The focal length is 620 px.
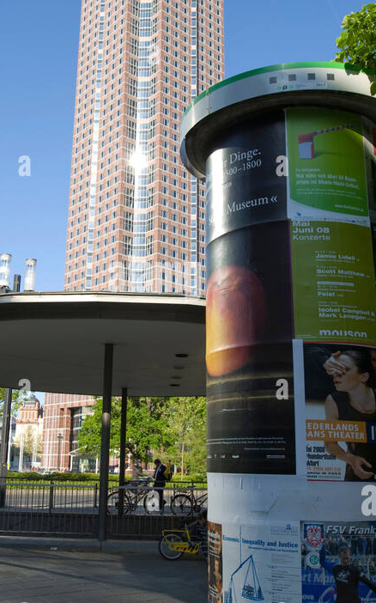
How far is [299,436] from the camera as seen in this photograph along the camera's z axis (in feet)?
14.1

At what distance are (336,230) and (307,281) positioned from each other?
47 centimetres

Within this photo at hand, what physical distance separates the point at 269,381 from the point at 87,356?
37.2 ft

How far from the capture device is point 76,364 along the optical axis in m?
16.6

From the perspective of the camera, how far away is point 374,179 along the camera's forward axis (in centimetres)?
510

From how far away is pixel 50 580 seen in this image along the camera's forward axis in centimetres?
933

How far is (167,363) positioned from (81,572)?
6.78 meters

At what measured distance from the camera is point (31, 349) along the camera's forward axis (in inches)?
560

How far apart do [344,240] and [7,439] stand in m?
18.5

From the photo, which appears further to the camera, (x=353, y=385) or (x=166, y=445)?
(x=166, y=445)

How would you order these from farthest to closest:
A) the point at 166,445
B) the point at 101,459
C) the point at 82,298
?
the point at 166,445 > the point at 101,459 > the point at 82,298

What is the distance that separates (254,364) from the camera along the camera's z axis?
15.0 feet

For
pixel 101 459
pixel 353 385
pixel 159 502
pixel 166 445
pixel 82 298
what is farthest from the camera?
pixel 166 445

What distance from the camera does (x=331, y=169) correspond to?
4884 mm

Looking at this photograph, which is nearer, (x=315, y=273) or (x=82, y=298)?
(x=315, y=273)

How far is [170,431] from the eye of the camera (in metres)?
41.0

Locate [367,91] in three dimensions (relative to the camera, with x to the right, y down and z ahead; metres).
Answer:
(1.42, -1.66, 5.04)

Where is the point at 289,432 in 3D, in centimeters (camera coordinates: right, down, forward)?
(71, 92, 434)

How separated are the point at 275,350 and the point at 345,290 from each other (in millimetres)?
681

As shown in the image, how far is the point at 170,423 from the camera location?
43.7m

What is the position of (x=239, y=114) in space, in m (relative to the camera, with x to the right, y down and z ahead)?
(0.42, -1.55, 5.23)

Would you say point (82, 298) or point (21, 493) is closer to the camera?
point (82, 298)

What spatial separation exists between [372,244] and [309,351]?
1.05m
